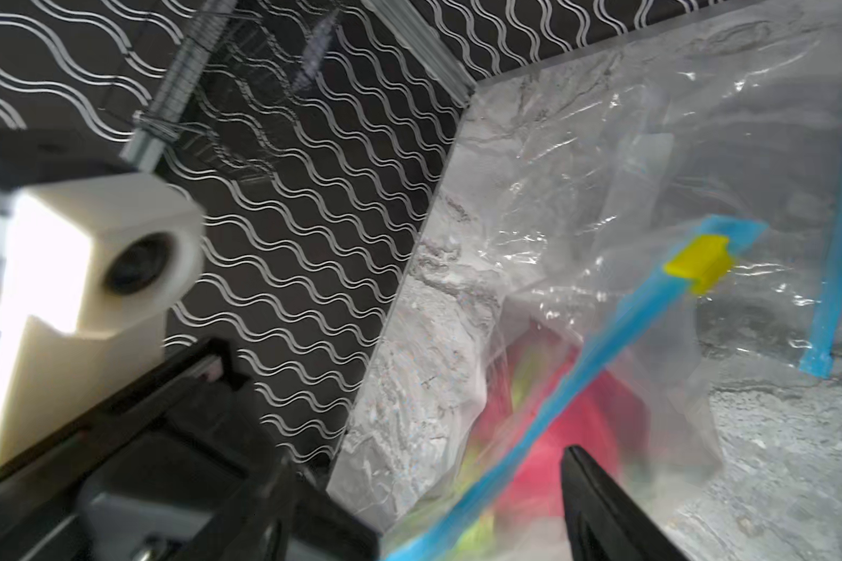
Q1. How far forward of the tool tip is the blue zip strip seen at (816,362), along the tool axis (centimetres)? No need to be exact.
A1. 14 cm.

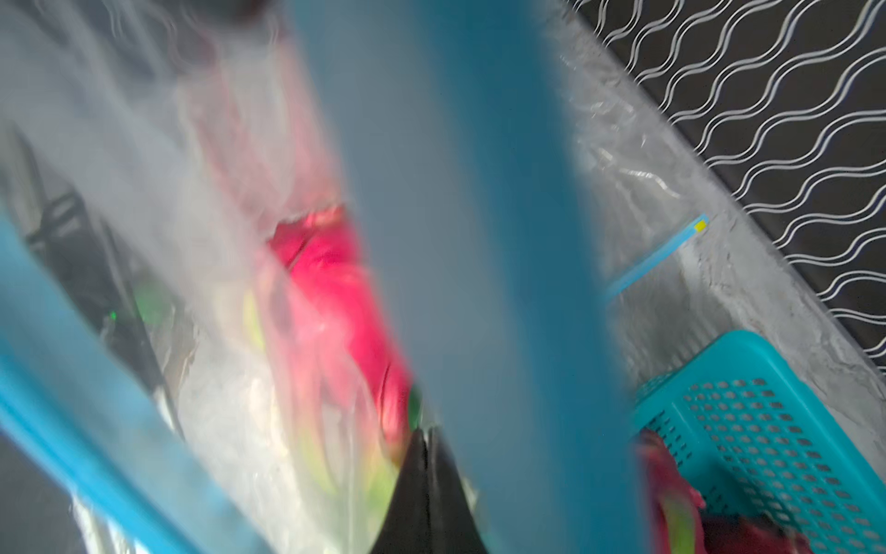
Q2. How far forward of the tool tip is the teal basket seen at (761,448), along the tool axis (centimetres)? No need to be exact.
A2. 13 cm.

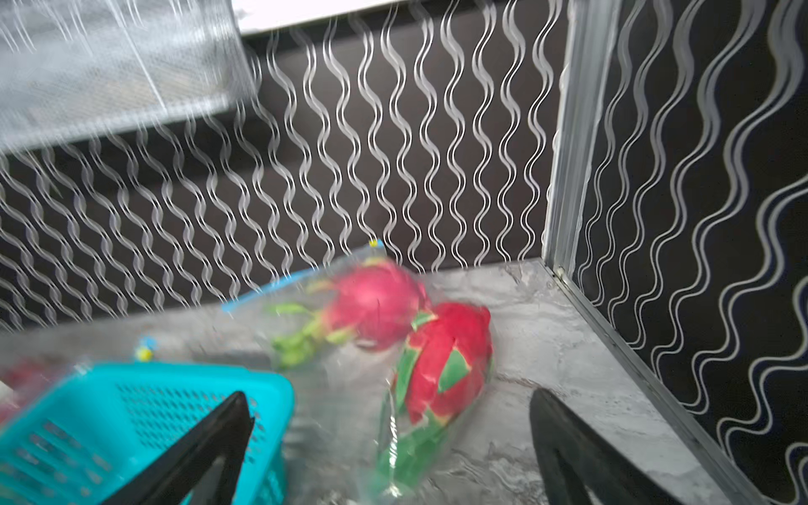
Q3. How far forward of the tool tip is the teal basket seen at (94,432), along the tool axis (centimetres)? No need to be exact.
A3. 12 cm.

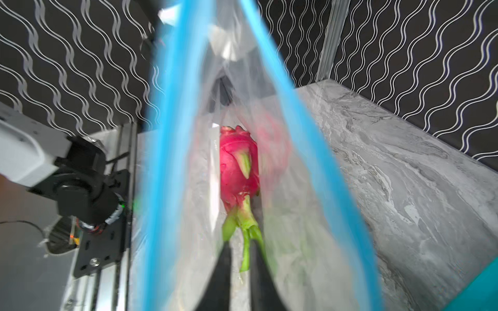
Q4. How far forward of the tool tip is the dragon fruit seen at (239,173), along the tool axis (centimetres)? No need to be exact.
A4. 16 cm.

